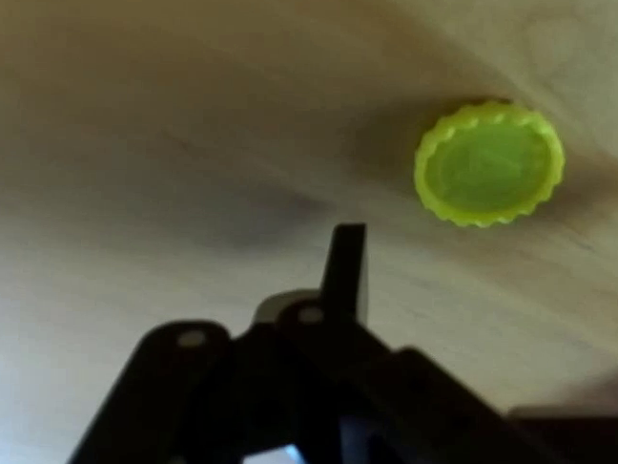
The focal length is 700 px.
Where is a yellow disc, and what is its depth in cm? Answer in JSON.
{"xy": [488, 164], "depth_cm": 15.0}
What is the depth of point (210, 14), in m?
0.126
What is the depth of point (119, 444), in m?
0.087
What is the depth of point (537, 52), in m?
0.137
